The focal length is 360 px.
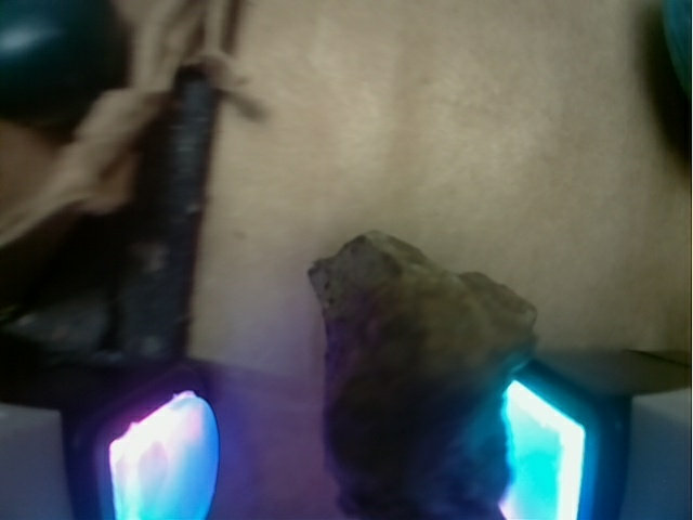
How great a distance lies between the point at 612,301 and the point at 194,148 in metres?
0.076

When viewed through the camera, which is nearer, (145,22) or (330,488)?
(145,22)

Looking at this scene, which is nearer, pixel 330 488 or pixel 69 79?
pixel 69 79

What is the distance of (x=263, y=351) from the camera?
0.212 feet

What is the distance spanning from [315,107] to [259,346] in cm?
4.2

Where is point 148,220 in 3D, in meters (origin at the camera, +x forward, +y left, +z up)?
(0.056, 0.029, 0.007)

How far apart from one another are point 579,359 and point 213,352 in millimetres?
66

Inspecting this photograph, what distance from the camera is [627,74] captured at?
5.4 centimetres

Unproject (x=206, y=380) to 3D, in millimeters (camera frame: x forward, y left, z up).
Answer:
(66, 23, -22)

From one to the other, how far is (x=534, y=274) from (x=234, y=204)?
53 millimetres

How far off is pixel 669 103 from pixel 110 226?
0.096 meters

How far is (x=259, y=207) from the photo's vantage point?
0.199ft

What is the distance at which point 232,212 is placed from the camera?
61mm

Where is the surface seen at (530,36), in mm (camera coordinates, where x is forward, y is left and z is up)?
(54, -33, 37)

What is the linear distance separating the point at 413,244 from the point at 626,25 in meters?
0.053

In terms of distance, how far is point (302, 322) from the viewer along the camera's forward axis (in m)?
0.063

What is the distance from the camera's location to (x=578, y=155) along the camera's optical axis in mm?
57

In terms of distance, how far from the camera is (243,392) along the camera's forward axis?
0.066 metres

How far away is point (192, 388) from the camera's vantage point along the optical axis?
0.210ft

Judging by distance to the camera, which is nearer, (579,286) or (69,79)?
(69,79)

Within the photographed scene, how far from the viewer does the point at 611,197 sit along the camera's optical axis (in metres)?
0.058
